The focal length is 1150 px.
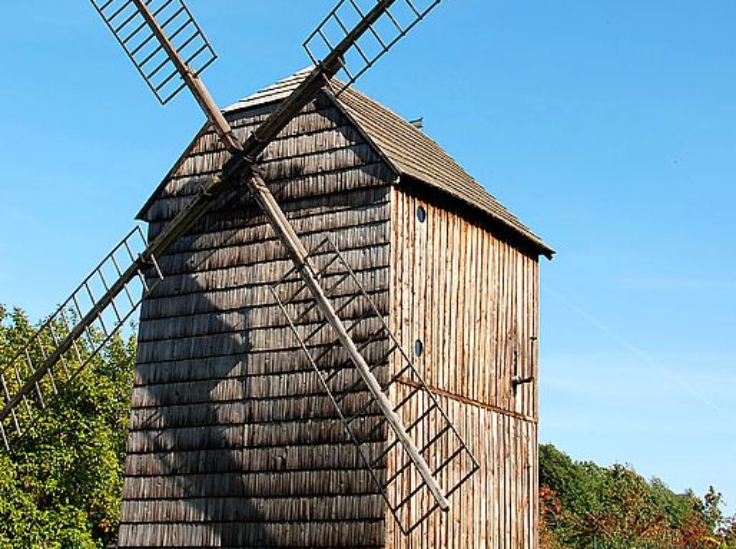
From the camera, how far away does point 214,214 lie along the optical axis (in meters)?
21.5

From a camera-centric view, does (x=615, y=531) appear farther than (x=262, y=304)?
Yes

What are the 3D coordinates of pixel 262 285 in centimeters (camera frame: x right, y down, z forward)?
(-187, 20, 2033)

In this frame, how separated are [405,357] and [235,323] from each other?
4328mm

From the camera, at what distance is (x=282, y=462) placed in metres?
19.2

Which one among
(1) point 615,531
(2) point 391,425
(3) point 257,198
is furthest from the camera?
(1) point 615,531

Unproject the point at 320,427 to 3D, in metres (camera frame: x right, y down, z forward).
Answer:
(-0.79, 2.53, 18.87)

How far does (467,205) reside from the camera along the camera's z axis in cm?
2084

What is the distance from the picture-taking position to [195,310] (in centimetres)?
2126

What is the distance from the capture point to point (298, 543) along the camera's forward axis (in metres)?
18.6

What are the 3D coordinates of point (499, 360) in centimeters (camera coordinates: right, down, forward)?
(241, 158, 2116)

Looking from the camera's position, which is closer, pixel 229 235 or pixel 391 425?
pixel 391 425

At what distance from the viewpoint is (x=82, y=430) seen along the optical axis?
113ft

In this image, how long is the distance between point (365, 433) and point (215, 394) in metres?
3.48

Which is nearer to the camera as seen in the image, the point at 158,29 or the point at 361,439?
the point at 361,439

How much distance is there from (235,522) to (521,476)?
18.0 feet

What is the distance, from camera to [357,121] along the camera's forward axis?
20.0 metres

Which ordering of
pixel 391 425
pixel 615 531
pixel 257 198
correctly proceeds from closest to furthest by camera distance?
1. pixel 391 425
2. pixel 257 198
3. pixel 615 531

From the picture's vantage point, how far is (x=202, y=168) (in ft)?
72.1

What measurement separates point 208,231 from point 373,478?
242 inches

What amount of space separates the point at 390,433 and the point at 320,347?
6.83ft

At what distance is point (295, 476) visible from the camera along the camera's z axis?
18959mm

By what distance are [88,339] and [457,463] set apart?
22.0 m
